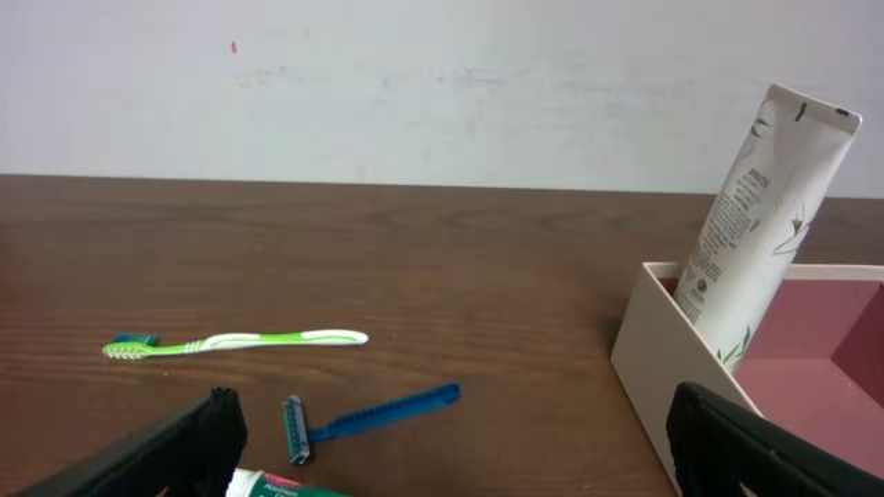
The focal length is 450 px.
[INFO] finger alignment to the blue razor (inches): 2.3 left, then 6.1 down
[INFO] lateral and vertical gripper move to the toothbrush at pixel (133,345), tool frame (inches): 9.1 left, then 5.4 down
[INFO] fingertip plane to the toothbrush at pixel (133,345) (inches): 7.6
